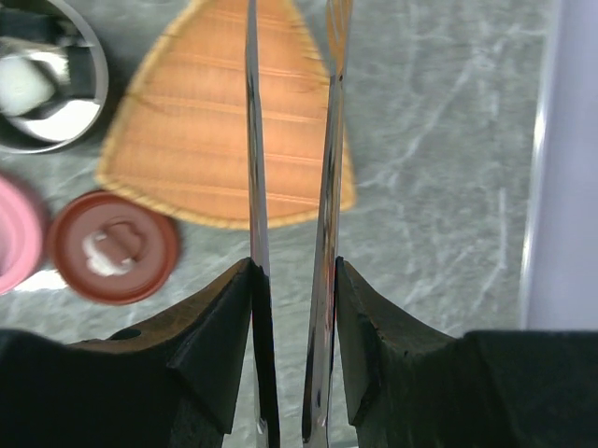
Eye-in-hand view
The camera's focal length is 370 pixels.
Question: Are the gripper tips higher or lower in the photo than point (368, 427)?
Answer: higher

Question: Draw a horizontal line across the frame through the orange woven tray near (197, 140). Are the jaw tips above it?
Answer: no

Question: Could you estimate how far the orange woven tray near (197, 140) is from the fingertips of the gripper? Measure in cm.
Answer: 24.2

